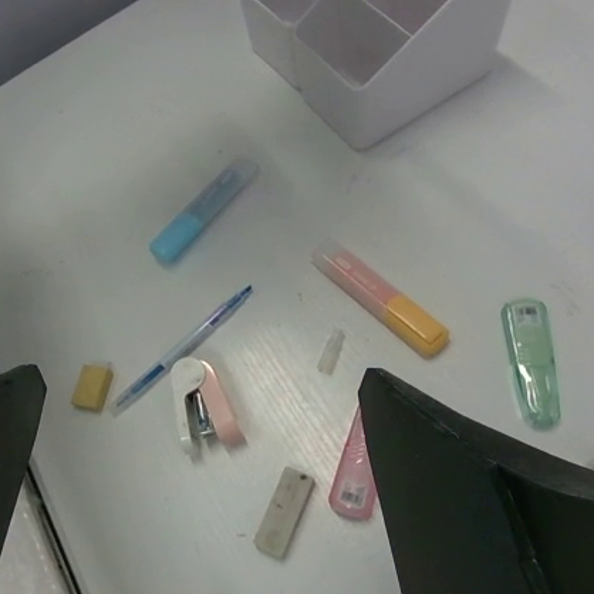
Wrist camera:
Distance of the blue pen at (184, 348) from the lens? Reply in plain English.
The blue pen at (184, 348) sits about 42.7cm away.

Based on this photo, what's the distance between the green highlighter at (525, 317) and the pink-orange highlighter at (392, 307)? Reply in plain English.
About 8.5cm.

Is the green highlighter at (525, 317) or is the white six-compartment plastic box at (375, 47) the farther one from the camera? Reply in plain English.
The white six-compartment plastic box is further away.

